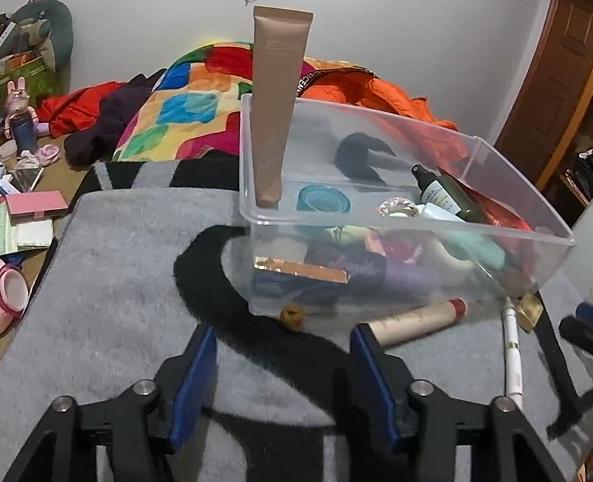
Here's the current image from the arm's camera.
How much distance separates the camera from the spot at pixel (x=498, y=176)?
Maybe 24.5 centimeters.
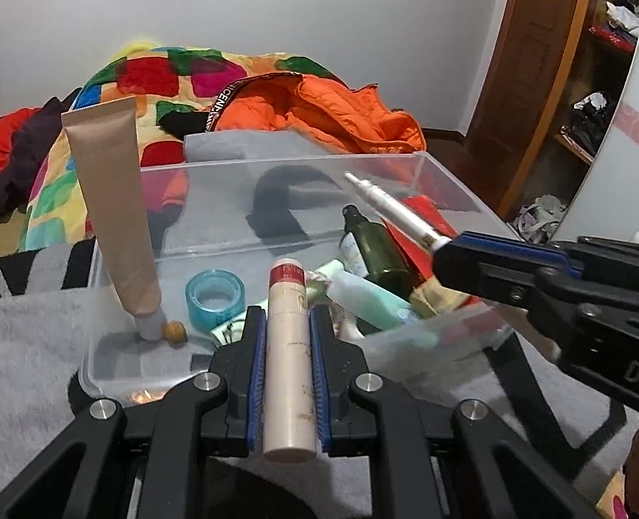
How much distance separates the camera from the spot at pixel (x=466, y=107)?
Maybe 222.2 centimeters.
